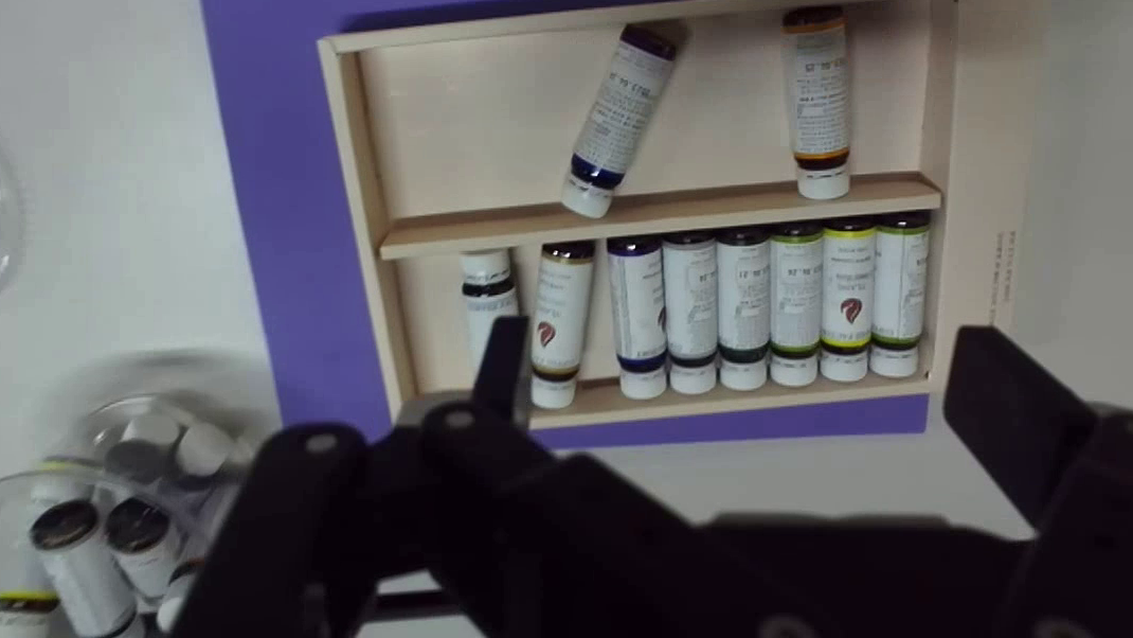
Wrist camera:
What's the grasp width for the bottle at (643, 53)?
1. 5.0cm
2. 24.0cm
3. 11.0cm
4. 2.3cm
4
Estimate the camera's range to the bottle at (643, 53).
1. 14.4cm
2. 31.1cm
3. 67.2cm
2
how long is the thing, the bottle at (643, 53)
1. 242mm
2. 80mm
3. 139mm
2
